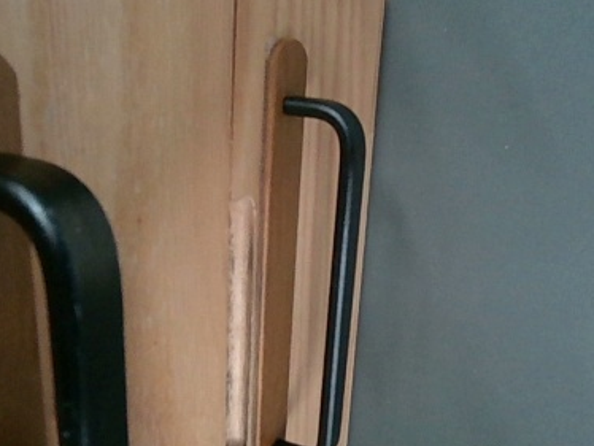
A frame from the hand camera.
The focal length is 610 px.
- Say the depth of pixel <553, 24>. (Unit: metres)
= 0.316
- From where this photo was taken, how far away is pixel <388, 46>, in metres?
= 0.358
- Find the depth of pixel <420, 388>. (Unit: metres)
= 0.399
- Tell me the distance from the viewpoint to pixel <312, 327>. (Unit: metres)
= 0.316
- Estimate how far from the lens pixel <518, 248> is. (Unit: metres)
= 0.350
